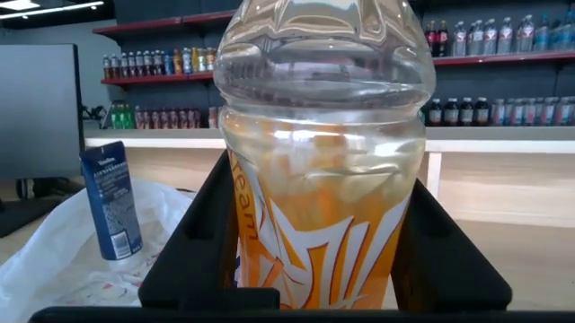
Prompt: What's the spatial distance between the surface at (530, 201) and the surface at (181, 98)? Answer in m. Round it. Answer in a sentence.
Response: A string stretched from the surface at (530, 201) to the surface at (181, 98) would measure 2.1 metres.

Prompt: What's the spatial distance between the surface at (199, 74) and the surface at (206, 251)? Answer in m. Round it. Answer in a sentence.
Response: A string stretched from the surface at (199, 74) to the surface at (206, 251) would measure 2.1 metres.

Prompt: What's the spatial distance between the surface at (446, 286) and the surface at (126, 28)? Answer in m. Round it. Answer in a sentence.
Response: A string stretched from the surface at (446, 286) to the surface at (126, 28) would measure 2.4 metres.

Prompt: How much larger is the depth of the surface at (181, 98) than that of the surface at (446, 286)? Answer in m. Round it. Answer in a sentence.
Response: Along the optical axis, the surface at (181, 98) is offset behind the surface at (446, 286) by 2.1 metres.

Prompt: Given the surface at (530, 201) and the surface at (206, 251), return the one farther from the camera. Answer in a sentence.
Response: Given the surface at (530, 201) and the surface at (206, 251), the farther one from the lens is the surface at (530, 201).

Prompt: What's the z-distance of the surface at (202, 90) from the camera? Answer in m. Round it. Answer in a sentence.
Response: Seen from the camera, the surface at (202, 90) lies at a depth of 2.1 metres.

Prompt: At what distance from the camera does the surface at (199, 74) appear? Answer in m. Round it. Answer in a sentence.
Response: The camera depth at the surface at (199, 74) is 2.0 metres.

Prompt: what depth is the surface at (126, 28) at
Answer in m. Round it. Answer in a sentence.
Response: The camera is separated from the surface at (126, 28) by 2.0 metres.

